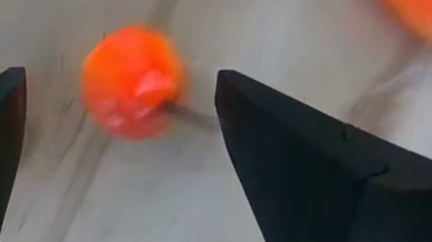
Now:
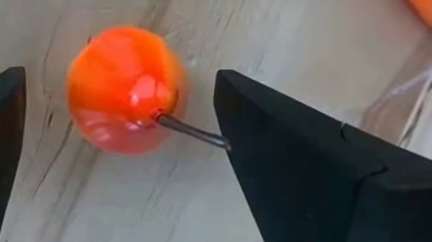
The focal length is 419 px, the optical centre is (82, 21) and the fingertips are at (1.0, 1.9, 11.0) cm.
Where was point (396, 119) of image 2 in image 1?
[380, 114]
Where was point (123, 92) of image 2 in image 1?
[133, 84]
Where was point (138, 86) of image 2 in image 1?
[146, 80]
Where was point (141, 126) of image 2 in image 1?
[148, 114]
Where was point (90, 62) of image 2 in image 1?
[103, 58]
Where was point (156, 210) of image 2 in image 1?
[163, 191]
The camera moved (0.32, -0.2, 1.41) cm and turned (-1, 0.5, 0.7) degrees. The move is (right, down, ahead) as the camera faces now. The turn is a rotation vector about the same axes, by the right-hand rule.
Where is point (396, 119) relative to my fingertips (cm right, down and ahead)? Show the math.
Same point in image 1: (380, 114)
Lens distortion: small
Without the rotation = (380, 114) rotated by (1, -0.5, -0.7) degrees = (375, 102)
Parallax in x = 375 - 396 = -21 px
Pixels from centre = 375 - 82 = 293 px
Depth = (focal length * move right - pixels from centre * move ahead) / parallax = (419 * 0.32 - 293 * 1.41) / (-21) = (134.08 - 413.13) / (-21) = -279.05 / (-21) = 13.3 cm
Right of the camera ~ 10.1 cm
Down from the camera ~ 3.2 cm
Offset = (right, down, depth) - fingertips = (10.1, 3.2, 13.3) - (1.0, 1.9, 11.0) = (9.1, 1.3, 2.3) cm
Between the fingers? no
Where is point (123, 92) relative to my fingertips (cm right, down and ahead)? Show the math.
Same point in image 1: (133, 84)
Lens distortion: small
Without the rotation = (133, 84) rotated by (1, -0.5, -0.7) degrees = (130, 76)
Parallax in y = 76 - 92 = -16 px
Pixels from centre = 76 - 21 = 55 px
Depth = (focal length * move down - pixels from centre * move ahead) / parallax = (419 * (-0.2) - 55 * 1.41) / (-16) = (-83.8 - 77.55) / (-16) = -161.35 / (-16) = 10.1 cm
Right of the camera = (x - centre x) * depth / focal length = (123 - 82) * 10.1 / 419 = 1.0 cm
Down from the camera = (y - centre y) * depth / focal length = (92 - 21) * 10.1 / 419 = 1.7 cm
Offset = (right, down, depth) - fingertips = (1.0, 1.7, 10.1) - (1.0, 1.9, 11.0) = (0.0, -0.2, -0.9) cm
Between the fingers? yes
